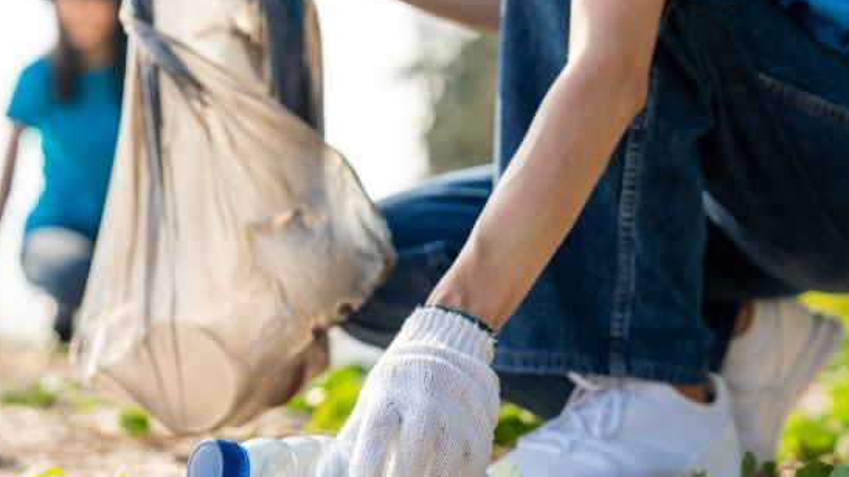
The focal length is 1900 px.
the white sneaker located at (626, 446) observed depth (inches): 61.8
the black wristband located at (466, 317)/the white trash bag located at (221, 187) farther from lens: white trash bag
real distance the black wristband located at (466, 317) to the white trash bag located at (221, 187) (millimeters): 441
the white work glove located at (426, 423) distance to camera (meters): 1.308
